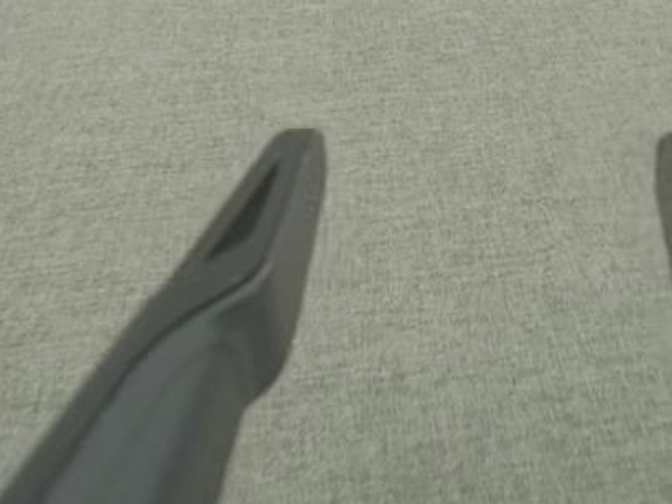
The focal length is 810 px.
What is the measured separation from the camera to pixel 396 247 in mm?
198

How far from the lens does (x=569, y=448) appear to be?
0.528 ft

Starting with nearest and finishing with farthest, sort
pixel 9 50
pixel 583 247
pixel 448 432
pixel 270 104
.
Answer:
pixel 448 432 → pixel 583 247 → pixel 270 104 → pixel 9 50

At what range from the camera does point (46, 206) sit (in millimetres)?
222

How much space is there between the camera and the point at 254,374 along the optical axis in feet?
0.29

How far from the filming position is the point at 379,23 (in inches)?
10.53

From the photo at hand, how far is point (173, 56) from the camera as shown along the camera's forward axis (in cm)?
26.4

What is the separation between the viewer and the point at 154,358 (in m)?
0.07

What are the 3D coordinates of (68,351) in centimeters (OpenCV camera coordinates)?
(-5.7, 2.1, 19.1)

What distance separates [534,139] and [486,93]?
0.03 m

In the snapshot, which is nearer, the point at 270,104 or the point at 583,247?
the point at 583,247

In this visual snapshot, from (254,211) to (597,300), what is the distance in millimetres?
111

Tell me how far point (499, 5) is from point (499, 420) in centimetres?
16.0

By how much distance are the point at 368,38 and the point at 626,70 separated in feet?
0.28

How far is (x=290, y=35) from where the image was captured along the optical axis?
0.878ft

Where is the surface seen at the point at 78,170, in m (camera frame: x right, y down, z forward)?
(-0.069, -0.023, 0.230)

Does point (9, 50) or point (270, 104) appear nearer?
point (270, 104)

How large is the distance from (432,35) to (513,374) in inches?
5.17

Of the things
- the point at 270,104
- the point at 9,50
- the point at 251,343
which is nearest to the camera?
the point at 251,343

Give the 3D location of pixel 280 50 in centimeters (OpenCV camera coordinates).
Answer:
(-1.8, -6.6, 26.1)

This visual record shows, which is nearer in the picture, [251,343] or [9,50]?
[251,343]

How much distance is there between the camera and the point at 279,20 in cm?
27.5

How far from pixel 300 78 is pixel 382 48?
0.098ft
